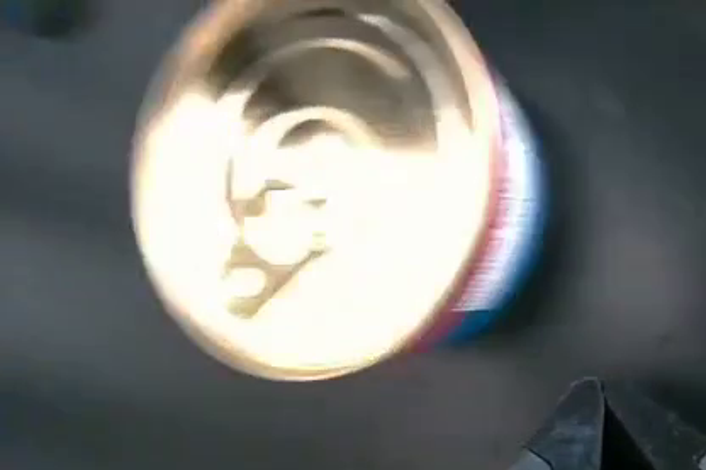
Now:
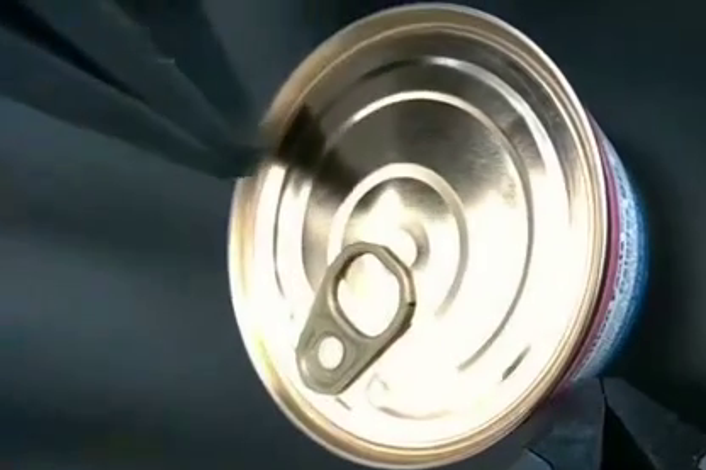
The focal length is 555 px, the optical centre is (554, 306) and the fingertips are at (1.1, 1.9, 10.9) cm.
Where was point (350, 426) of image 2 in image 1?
[260, 350]
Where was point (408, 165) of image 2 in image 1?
[323, 109]
